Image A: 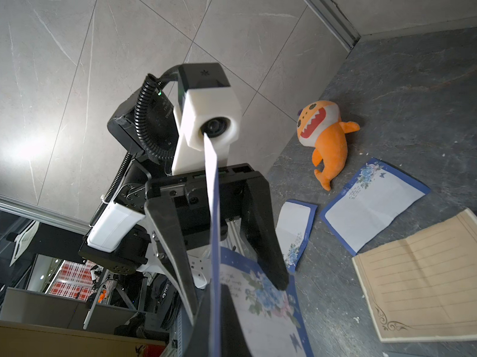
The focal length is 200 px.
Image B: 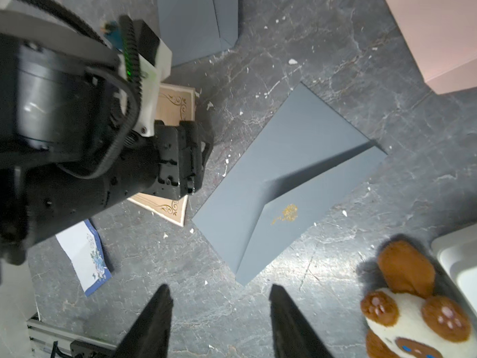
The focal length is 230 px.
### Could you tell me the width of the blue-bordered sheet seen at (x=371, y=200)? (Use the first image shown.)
Close to 11.6 centimetres.

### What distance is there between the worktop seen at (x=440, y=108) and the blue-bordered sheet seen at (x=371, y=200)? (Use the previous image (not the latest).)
The distance is about 19.4 centimetres.

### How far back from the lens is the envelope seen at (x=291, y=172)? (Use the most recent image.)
26.0 centimetres, roughly.

